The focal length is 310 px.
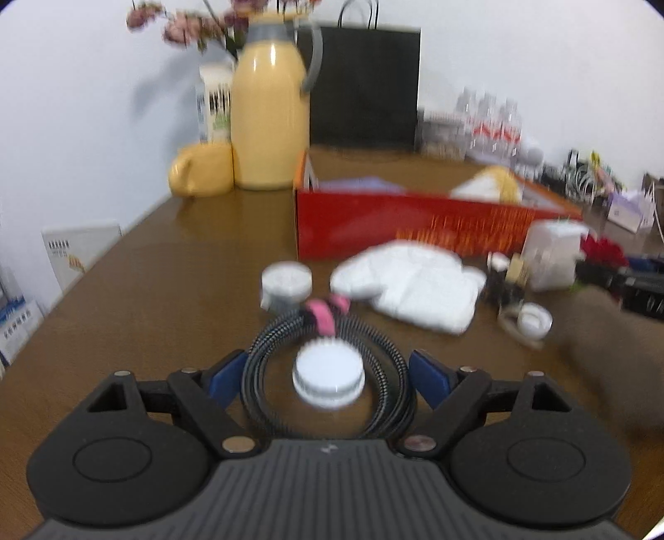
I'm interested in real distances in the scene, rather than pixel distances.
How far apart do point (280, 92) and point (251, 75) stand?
57 mm

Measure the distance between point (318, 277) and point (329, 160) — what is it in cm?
25.2

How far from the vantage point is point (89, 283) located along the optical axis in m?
0.248

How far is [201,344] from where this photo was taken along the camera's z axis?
7.63 inches

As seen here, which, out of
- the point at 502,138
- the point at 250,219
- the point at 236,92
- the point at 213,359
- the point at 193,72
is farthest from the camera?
the point at 502,138

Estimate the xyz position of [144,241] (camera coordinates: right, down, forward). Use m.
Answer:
(-0.227, -0.044, 0.329)

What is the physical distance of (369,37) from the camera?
0.483m

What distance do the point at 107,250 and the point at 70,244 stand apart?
0.785m

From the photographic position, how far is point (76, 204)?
0.729m

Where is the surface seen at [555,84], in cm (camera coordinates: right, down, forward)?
(64.7, -55.3, 57.8)

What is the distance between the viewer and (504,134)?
0.630 meters

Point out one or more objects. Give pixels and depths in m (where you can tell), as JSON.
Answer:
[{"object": "coiled black braided cable", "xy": [385, 353]}, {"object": "pink tie", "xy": [324, 315]}, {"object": "white round lid", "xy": [327, 374], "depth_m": 0.158}]

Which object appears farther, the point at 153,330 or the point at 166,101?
the point at 166,101

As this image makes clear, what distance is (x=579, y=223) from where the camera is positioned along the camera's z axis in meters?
0.268

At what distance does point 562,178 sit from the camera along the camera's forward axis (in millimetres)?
650

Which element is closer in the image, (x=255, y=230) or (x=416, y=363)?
(x=416, y=363)

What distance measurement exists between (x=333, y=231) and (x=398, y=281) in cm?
7.4

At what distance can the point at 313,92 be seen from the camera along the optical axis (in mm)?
546
